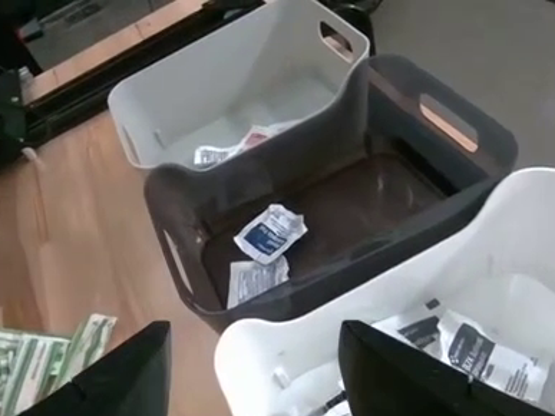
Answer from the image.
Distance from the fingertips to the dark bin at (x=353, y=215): 10.1 inches.
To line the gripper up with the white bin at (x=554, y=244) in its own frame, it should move 6.5 inches to the right and 0.9 inches down.
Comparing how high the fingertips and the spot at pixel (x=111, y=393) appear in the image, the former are higher.
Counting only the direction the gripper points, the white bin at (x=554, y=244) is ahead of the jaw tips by 5.2 inches.
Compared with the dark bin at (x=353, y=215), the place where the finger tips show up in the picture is lower.
